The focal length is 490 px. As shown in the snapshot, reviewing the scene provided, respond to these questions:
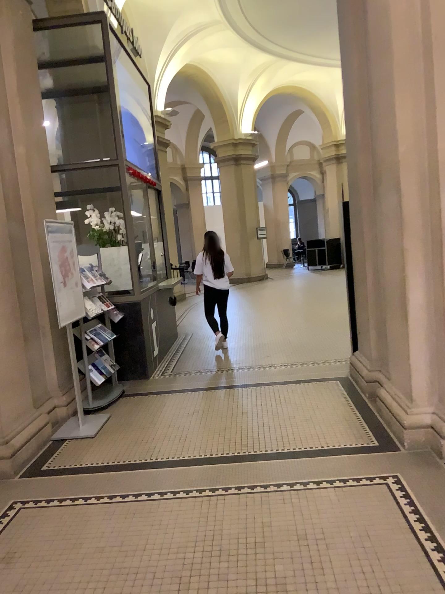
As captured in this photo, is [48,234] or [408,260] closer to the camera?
[408,260]

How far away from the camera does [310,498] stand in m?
2.83

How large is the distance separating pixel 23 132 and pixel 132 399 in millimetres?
2682

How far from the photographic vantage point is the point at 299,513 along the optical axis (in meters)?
2.70

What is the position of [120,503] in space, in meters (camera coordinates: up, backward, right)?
(-1.26, -2.98, -0.62)

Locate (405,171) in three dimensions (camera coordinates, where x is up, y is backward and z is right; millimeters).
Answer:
(814, -3250, 1202)

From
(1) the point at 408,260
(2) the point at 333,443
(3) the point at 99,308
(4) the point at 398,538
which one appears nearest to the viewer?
(4) the point at 398,538

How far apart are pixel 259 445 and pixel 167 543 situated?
3.98ft

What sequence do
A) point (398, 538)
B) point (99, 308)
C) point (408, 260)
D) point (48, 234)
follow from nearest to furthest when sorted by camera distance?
point (398, 538), point (408, 260), point (48, 234), point (99, 308)

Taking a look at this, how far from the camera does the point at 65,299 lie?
4.14 metres

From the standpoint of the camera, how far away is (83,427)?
4.27 m

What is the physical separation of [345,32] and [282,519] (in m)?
4.09

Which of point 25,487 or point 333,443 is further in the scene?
point 333,443

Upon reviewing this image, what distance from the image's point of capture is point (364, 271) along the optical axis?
4.53 meters

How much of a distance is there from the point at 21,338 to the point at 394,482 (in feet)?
9.75

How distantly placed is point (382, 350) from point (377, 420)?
1.98 feet

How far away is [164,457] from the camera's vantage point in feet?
11.7

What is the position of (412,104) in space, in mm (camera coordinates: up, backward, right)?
(1220, -3154, 1211)

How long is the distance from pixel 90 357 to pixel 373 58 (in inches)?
136

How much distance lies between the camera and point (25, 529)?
280 centimetres

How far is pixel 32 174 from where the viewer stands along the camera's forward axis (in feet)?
14.4

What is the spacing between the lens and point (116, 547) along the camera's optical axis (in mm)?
2539

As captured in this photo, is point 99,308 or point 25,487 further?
point 99,308
